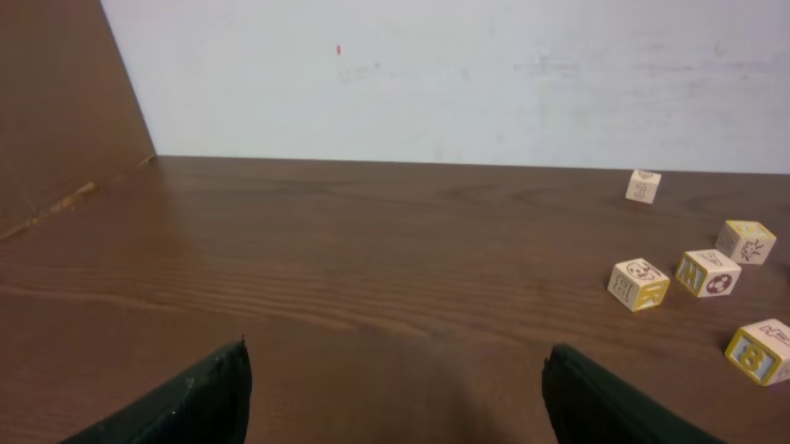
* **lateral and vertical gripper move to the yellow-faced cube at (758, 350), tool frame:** right by 24.2 cm, then down by 12.2 cm
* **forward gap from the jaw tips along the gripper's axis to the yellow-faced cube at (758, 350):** 13.1 cm
